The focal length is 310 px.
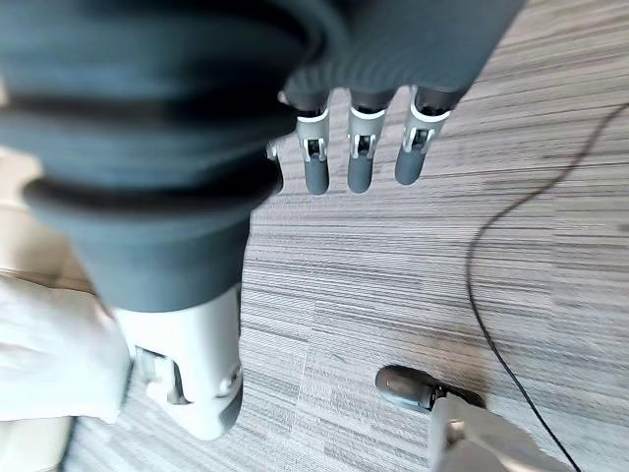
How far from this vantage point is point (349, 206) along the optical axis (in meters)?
0.747

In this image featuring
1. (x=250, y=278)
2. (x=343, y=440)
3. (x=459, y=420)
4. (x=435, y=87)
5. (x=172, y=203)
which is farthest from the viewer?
(x=250, y=278)

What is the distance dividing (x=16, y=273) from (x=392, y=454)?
1.096m

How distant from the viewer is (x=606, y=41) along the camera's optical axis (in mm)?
543

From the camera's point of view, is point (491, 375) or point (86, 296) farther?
point (86, 296)

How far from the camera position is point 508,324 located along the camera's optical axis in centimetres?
54.2

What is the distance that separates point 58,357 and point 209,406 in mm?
1051

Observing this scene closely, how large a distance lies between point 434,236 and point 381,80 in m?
0.619

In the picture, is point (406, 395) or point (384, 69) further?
point (406, 395)

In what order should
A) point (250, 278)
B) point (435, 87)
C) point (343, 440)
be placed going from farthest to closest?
point (250, 278)
point (343, 440)
point (435, 87)

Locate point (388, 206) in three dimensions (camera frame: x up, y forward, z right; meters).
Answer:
(0.099, 0.697, 0.199)

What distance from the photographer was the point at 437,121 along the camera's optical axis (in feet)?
0.419

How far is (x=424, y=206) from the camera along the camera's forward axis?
65.5 cm

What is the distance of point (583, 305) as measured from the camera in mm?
498

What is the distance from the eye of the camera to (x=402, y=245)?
662 millimetres

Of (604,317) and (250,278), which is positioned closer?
(604,317)

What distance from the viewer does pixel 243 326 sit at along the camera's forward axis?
82.0 cm

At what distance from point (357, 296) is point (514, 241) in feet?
1.021

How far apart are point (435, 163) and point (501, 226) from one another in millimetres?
184

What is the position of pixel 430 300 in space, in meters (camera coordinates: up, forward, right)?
(-0.097, 0.612, 0.257)

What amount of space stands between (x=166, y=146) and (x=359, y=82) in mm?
47

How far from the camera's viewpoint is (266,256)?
838 millimetres

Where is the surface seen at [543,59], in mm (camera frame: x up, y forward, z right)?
(367, 592, 465)
